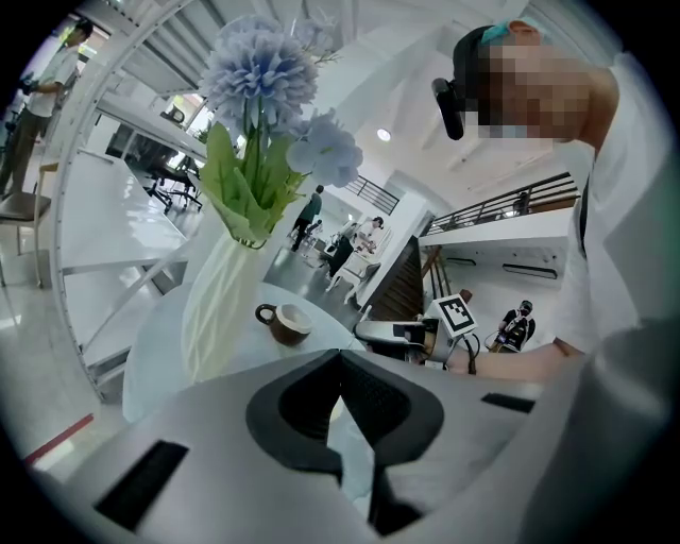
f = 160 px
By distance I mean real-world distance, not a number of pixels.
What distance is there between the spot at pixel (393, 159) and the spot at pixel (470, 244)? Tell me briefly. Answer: It's about 4.08 m.
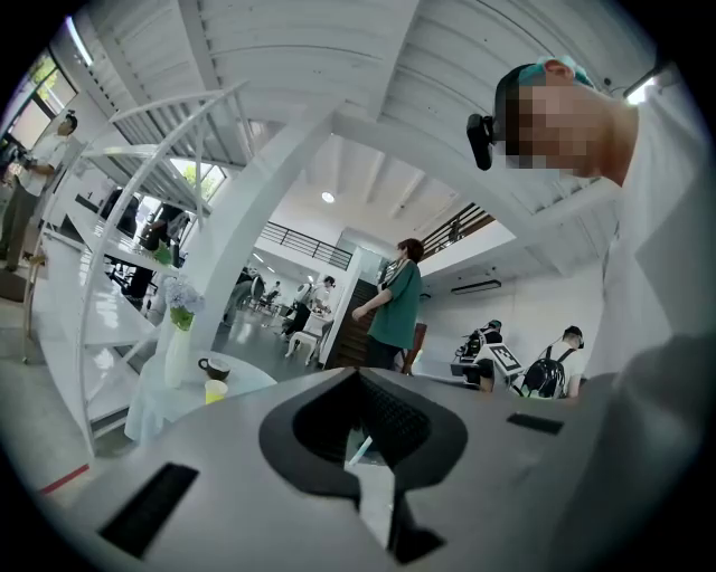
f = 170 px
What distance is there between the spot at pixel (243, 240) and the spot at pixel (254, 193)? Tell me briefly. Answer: It's about 0.27 m.
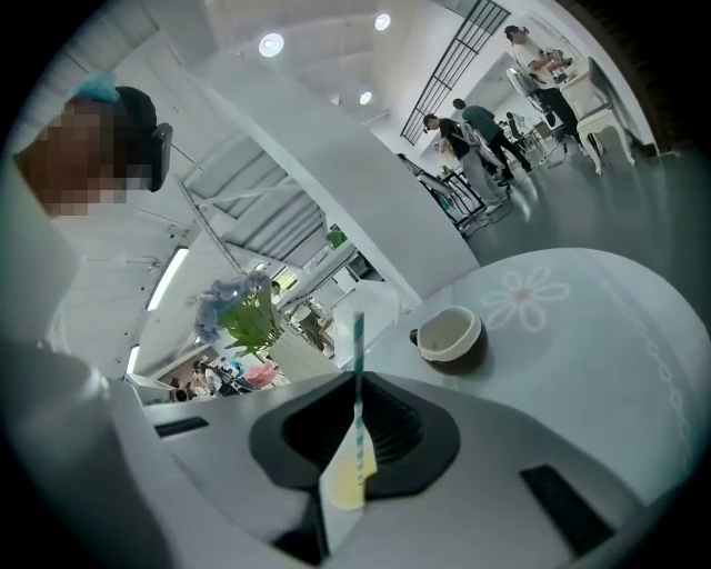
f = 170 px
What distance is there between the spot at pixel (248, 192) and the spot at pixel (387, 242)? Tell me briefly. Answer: It's about 0.66 m.
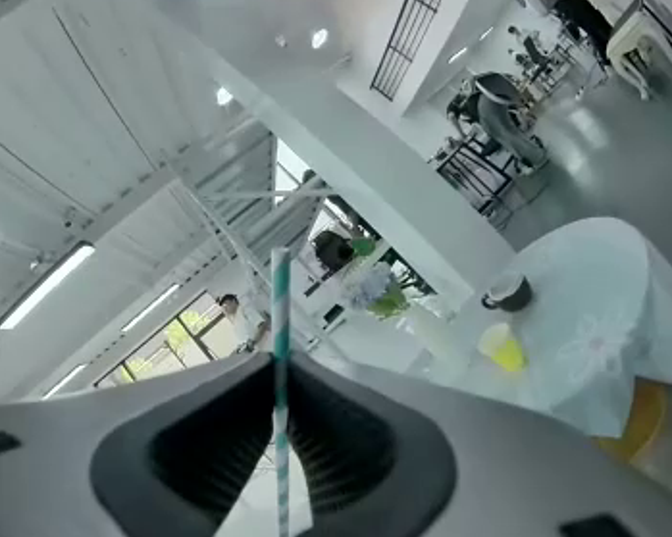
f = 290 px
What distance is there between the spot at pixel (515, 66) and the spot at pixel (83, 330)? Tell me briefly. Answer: It's about 8.35 m.
